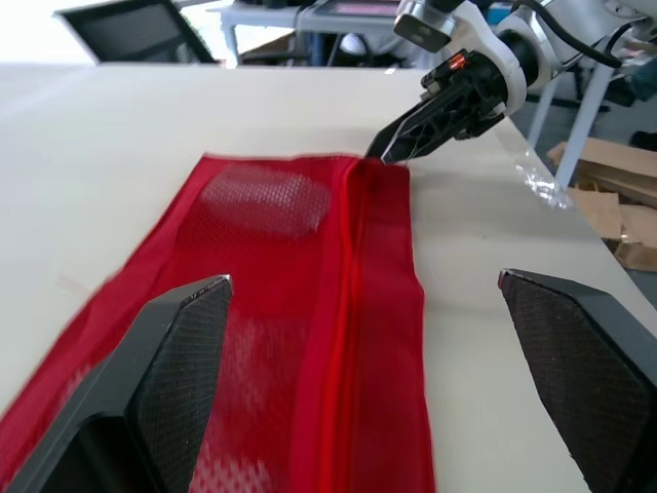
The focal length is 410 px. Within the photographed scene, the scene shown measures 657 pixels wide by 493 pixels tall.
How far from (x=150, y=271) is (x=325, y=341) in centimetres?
11.5

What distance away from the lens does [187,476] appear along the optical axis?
0.071 meters

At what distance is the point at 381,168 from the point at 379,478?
221 mm

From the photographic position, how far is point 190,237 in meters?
0.253

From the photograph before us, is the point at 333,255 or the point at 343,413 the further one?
the point at 333,255

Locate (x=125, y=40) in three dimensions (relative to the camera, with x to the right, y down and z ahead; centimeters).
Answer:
(-46.2, -46.7, 90.4)

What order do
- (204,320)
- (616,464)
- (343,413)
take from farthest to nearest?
(343,413) → (204,320) → (616,464)

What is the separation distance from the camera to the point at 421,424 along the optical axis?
0.538 ft

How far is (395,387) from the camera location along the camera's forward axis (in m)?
0.176

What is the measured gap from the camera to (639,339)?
0.064m

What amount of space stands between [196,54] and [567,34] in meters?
1.061

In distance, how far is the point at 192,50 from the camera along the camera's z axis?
3.628ft

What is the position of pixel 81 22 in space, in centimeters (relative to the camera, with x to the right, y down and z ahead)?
(-51.1, -46.3, 82.2)

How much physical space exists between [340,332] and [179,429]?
12.5 cm

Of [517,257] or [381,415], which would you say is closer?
[381,415]

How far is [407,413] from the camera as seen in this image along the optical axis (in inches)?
6.57

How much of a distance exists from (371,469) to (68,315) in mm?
173

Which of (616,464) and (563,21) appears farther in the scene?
(563,21)

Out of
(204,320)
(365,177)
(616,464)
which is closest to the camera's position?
(616,464)

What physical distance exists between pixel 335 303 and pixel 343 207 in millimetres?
82

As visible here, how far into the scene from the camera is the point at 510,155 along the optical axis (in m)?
0.375

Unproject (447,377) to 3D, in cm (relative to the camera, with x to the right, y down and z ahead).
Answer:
(5.5, 6.1, 18.9)

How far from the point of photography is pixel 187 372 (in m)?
0.072
